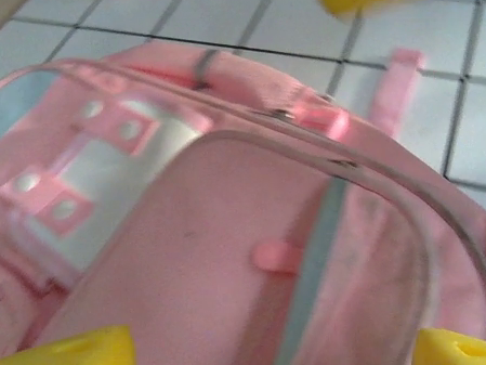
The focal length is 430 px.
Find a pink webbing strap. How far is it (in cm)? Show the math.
Pixel: (396, 83)
Edges: (378, 84), (412, 97)
Apparent span = sqrt((412 - 378)^2 + (97 - 84)^2) = 36 px
True span ≈ 2.9 cm
Distance = focal length * true span / apparent span = 430 * 2.9 / 36 = 34.6 cm
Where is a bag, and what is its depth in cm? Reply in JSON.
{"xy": [173, 192], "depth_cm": 21.2}
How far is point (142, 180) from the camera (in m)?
0.24
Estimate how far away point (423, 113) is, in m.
0.33
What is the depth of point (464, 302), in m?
0.16
